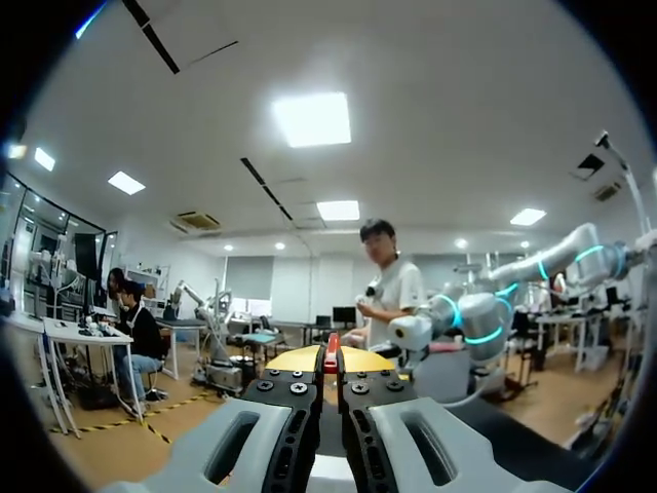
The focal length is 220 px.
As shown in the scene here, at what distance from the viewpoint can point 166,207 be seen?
2.868m

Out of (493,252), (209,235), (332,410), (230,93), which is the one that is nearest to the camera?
(332,410)

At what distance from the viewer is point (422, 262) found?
492.9 centimetres

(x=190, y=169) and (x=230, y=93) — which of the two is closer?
(x=230, y=93)

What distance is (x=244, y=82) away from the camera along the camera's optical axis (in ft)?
3.670

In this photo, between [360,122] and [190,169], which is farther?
[190,169]

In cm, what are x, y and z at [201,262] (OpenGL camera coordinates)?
(-345.6, -22.0, -496.5)

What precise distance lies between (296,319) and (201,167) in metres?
4.051

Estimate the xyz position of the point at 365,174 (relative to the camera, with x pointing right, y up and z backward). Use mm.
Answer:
(374, 921, -2373)

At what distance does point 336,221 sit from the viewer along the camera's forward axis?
3782 mm

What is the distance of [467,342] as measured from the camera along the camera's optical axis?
430 millimetres

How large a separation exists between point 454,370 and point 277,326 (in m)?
4.388

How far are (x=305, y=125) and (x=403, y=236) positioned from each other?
3.124 meters

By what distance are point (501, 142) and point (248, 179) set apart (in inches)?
114.08

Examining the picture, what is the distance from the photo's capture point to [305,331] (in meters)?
4.555

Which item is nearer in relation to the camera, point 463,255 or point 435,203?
point 435,203

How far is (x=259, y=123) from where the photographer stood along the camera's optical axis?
156.6 cm

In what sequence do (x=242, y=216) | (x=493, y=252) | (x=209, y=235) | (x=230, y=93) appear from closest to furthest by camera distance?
(x=230, y=93) → (x=242, y=216) → (x=209, y=235) → (x=493, y=252)

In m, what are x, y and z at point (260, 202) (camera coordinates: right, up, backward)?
(-1.078, 0.754, -3.018)

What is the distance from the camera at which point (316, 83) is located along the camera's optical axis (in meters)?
1.218

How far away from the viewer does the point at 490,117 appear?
1.266m

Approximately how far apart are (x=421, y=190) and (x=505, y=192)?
1394 millimetres

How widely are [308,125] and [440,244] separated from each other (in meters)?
4.006
